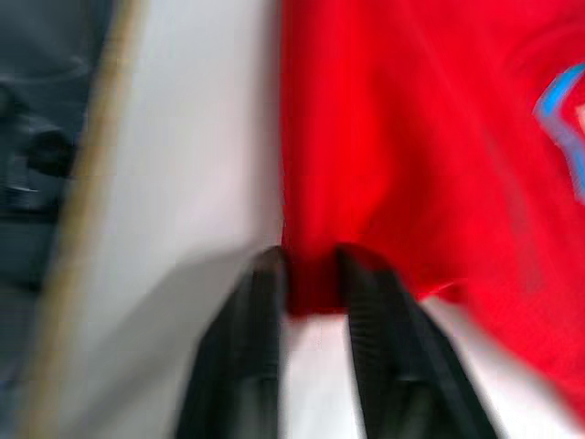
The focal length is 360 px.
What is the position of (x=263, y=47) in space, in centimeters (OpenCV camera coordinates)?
(-0.9, -5.5, 11.6)

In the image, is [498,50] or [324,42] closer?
[324,42]

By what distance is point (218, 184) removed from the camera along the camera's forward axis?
10.4cm

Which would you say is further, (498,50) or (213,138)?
(498,50)

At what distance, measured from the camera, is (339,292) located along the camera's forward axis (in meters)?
0.095

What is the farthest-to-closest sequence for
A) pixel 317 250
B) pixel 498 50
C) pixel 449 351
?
1. pixel 498 50
2. pixel 317 250
3. pixel 449 351

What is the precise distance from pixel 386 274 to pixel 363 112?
0.063 m

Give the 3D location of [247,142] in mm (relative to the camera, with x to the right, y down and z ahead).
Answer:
(-14, -23, 109)

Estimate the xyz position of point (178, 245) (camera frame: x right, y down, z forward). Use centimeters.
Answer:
(-3.1, 0.8, 9.6)

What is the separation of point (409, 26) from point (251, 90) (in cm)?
6.7

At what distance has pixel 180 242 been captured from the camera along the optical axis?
0.097 m

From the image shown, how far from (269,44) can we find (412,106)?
53mm

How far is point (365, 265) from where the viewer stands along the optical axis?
3.20 inches

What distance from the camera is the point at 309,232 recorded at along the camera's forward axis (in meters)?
0.095

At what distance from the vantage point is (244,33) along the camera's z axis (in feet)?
0.377

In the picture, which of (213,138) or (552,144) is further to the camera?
(552,144)

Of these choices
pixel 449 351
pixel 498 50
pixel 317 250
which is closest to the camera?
pixel 449 351

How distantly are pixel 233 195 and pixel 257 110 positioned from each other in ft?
0.094

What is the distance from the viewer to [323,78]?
0.107 meters

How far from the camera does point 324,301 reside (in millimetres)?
95

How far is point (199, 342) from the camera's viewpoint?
67 millimetres

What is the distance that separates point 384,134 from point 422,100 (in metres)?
0.020

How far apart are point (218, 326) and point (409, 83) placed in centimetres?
10.3
